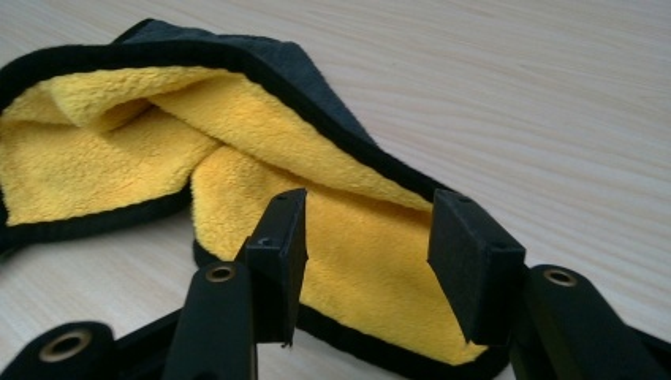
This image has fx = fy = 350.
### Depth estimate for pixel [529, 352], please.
Roughly 6.5 cm.

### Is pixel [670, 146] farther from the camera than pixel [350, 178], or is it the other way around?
Pixel [670, 146].

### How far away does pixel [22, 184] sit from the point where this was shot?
Roughly 18.0 cm.

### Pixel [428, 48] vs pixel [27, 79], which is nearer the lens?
Pixel [27, 79].

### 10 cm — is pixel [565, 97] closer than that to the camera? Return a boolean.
False

